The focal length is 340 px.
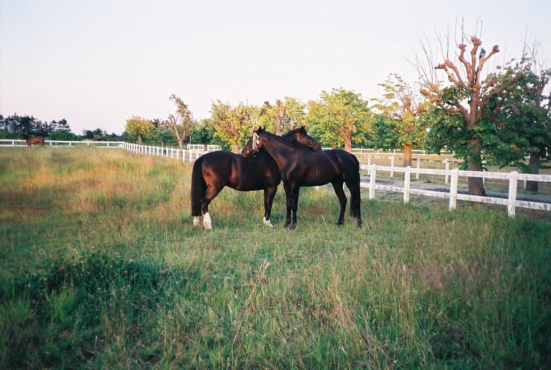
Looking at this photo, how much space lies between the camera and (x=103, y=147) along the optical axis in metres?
35.2

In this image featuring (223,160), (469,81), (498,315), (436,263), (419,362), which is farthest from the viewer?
(469,81)

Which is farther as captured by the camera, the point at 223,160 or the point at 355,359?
the point at 223,160

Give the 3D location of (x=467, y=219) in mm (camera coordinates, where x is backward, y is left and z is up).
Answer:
(-7453, -4171, -751)

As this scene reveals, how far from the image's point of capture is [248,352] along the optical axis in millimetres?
2652

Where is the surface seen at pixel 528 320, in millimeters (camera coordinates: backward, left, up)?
(-2850, -2095, -1122)

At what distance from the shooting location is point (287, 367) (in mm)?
2521

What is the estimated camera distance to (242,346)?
2750mm

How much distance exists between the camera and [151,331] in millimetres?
3010

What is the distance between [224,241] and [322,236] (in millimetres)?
1849

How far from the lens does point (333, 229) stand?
7156 millimetres

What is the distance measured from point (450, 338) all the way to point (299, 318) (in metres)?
1.28

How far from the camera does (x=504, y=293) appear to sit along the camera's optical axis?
10.9 ft

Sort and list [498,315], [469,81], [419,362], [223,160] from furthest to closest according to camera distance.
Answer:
[469,81], [223,160], [498,315], [419,362]

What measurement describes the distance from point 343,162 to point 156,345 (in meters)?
6.06

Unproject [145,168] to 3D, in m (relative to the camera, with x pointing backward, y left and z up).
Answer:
(-14.04, 5.30, 0.66)

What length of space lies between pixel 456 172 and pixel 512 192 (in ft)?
6.29

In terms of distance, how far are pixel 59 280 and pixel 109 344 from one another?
1343 millimetres

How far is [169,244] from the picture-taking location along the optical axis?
19.0 feet

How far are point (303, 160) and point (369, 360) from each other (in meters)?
5.50

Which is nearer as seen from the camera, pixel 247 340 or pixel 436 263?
pixel 247 340

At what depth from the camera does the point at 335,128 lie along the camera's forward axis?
29594 millimetres

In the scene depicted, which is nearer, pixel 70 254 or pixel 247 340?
pixel 247 340
